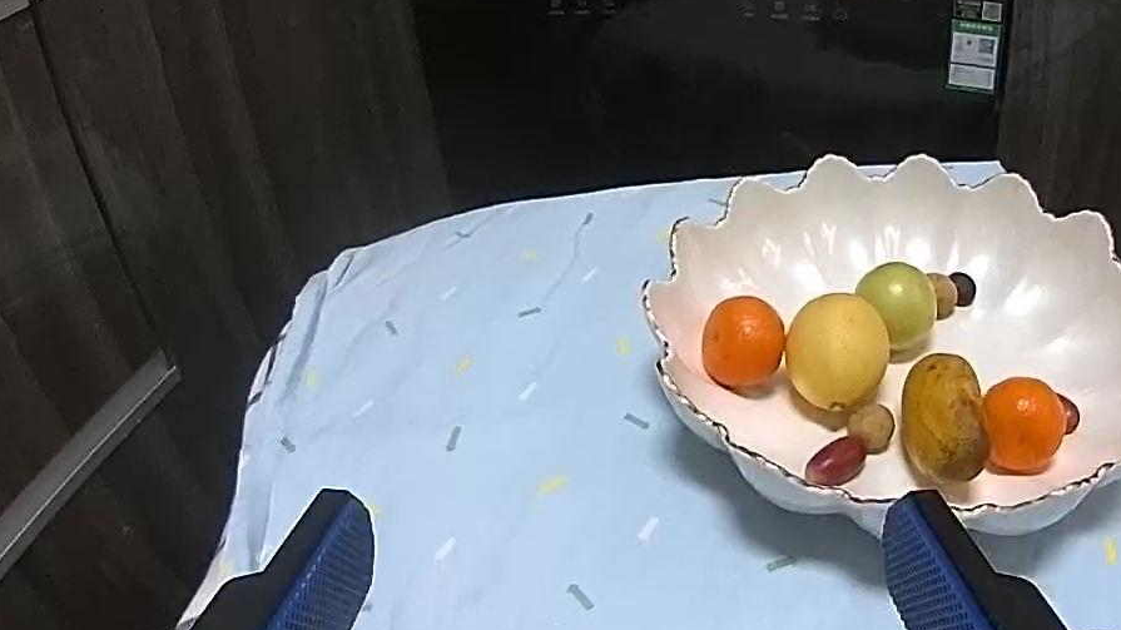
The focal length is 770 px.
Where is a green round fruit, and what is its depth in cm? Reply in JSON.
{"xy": [897, 287], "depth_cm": 39.1}
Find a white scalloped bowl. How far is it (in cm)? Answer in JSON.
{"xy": [1057, 309], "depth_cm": 40.0}
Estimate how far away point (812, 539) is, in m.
0.328
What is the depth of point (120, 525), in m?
0.524
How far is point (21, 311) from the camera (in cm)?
42.4
